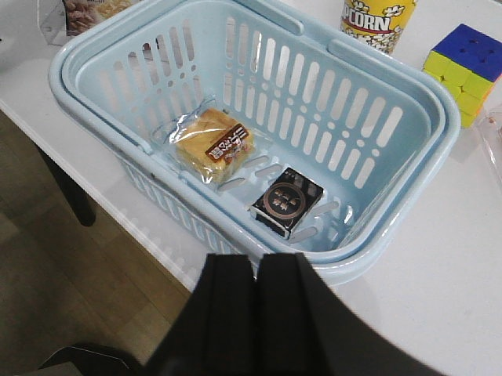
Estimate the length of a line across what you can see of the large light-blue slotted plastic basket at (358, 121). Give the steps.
True size ≈ 31.5 cm
Edge pixels: (73, 40), (409, 207)
Size in pixels = √((409 − 73)² + (207 − 40)²) = 375 px
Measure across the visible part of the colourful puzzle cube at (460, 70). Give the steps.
True size ≈ 8.9 cm
Edge pixels: (430, 52), (490, 89)
Size in pixels = √((490 − 430)² + (89 − 52)²) = 70 px
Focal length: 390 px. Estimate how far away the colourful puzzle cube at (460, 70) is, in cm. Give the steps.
Depth = focal length × true size ÷ size in pixels = 390 × 8.9 ÷ 70 = 49.6 cm
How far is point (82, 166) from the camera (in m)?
0.502
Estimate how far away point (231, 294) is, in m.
0.094
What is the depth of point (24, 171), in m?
1.396
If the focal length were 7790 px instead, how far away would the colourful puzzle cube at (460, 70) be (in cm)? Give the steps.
Depth = focal length × true size ÷ size in pixels = 7790 × 8.9 ÷ 70 = 990.4 cm
